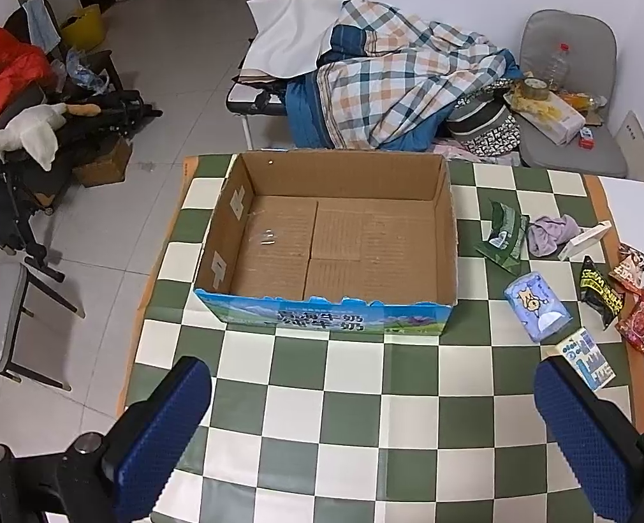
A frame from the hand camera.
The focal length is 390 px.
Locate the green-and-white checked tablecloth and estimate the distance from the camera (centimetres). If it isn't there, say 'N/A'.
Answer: (368,416), 49.7 cm
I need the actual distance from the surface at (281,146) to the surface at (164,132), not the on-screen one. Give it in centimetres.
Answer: 71.1
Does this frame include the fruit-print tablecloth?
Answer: Nope
